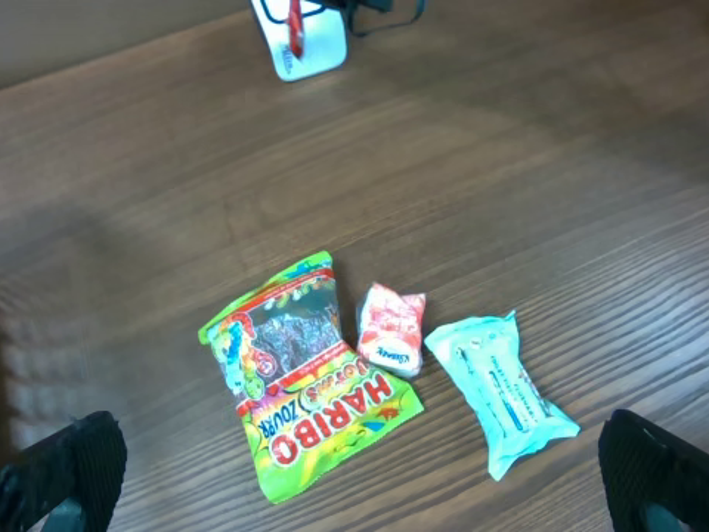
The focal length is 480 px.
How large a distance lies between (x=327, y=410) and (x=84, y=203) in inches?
13.76

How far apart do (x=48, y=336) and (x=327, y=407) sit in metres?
0.28

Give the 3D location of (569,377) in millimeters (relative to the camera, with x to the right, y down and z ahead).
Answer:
(188, 97, 413)

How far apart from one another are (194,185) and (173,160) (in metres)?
0.04

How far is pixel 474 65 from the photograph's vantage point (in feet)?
1.89

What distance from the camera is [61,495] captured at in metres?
0.08

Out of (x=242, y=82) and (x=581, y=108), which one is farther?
(x=242, y=82)

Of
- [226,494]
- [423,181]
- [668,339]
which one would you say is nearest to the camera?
[226,494]

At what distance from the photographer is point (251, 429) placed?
0.38 metres

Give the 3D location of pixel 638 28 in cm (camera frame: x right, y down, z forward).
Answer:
(36.0, -30.0, 59.3)

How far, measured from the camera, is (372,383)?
386 millimetres

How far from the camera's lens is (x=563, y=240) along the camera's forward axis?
18.49 inches

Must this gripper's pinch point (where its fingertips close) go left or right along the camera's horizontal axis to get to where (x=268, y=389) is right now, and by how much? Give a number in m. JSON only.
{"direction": "left", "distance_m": 0.070}

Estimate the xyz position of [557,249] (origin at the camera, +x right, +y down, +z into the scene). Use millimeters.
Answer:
(200, -17, 466)

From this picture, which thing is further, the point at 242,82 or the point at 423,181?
the point at 242,82

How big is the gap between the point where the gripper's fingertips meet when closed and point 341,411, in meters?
0.30

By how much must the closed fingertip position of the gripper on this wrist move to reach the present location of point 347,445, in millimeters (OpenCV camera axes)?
(-6, 110, 290)

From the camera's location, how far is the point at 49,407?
424 millimetres

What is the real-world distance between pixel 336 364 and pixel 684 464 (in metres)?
0.33

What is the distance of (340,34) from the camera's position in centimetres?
54.7

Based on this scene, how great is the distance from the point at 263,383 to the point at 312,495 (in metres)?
0.10

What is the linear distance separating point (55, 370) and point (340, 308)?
0.869 ft

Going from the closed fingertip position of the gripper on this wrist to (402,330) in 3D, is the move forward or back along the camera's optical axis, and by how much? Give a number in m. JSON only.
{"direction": "forward", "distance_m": 0.309}

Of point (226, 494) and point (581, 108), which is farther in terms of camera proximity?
point (581, 108)

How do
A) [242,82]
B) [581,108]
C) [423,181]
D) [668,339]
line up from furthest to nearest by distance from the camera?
[242,82] > [581,108] > [423,181] > [668,339]

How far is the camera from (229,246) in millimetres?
485

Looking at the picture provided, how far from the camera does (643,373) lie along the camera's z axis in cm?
41.1
